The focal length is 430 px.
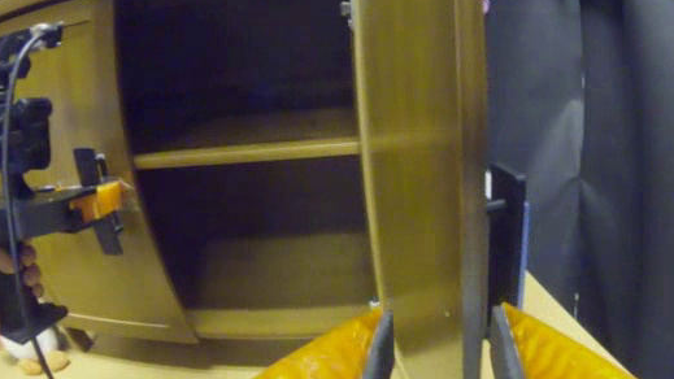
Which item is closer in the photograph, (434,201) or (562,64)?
(434,201)

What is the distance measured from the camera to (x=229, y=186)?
2.801ft

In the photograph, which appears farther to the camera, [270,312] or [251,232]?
[251,232]

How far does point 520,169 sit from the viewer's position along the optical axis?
1100 mm

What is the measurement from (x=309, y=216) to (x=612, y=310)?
2.830ft

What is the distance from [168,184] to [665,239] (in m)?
1.045

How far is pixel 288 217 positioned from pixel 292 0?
0.488 metres

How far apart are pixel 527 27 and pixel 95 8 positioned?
3.355ft

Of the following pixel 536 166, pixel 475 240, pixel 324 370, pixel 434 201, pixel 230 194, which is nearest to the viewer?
pixel 324 370

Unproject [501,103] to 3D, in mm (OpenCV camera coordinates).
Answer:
(445, -266, 1043)

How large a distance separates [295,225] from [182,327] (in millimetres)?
393

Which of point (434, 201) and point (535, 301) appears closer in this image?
point (434, 201)

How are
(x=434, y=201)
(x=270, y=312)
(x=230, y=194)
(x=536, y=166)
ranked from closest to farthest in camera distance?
(x=434, y=201)
(x=270, y=312)
(x=230, y=194)
(x=536, y=166)

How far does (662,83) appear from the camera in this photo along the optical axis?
571 mm

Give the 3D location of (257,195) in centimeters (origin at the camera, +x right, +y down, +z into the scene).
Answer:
(-16.7, 1.6, 86.1)

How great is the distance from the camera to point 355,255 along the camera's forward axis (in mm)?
766

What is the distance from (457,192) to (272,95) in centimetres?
63.4

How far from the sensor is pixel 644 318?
724 mm

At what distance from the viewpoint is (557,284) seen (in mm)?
1157

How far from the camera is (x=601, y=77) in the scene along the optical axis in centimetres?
85.5

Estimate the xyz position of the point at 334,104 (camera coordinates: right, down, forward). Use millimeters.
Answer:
(-7, -165, 704)

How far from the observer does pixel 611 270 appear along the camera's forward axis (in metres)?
0.926

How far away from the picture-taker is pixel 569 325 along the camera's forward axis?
57.1cm
